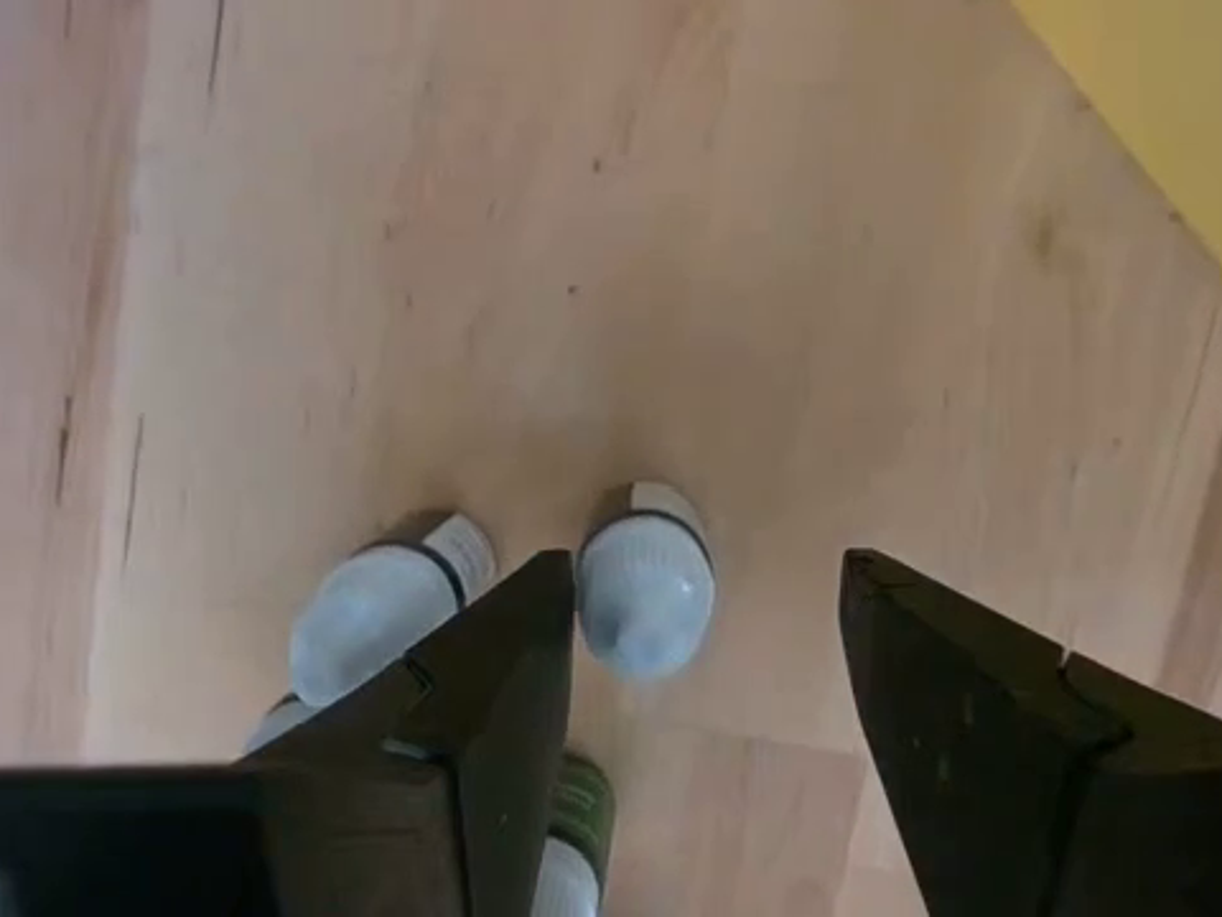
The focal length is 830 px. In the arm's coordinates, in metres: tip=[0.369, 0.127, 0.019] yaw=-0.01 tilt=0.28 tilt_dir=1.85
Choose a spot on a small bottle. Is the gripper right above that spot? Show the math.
Small bottle: pixel (645, 582)
Going straight down, the gripper lands at: (721, 553)
Error right in the image ≈ -0.010 m
Error up in the image ≈ 0.002 m
Image right, in the arm's axes = (cos(yaw), sin(yaw)) = (cos(-0.01), sin(-0.01)) = (1.000, -0.010)
Image up, in the arm's axes = (-sin(yaw), cos(yaw)) = (0.010, 1.000)
Move = error right × image right + error up × image up = -0.010 × (1.000, -0.010) + 0.002 × (0.010, 1.000) = (-0.010, 0.002) m
Target = tip + move = (0.369, 0.127) + (-0.010, 0.002) = (0.359, 0.129) m
Distance to move = √((-0.010)² + 0.002²) = 0.010 m
Lined up (within 0.02 m)? 0.010 < 0.02, so yes
